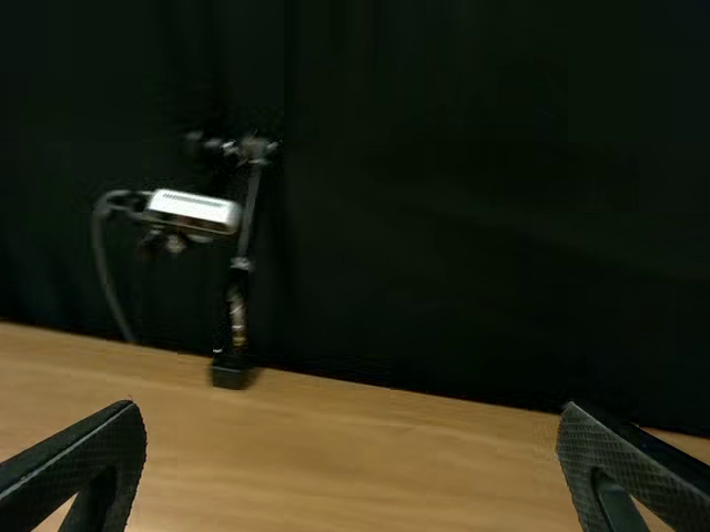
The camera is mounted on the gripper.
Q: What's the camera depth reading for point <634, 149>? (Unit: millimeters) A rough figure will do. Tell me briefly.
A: About 486 millimetres from the camera.
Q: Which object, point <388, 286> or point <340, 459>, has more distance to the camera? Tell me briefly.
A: It's point <388, 286>.
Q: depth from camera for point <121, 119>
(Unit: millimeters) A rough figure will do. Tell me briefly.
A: Roughly 570 millimetres from the viewpoint.
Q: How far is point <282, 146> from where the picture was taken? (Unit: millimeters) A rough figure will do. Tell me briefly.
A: 555 millimetres from the camera.
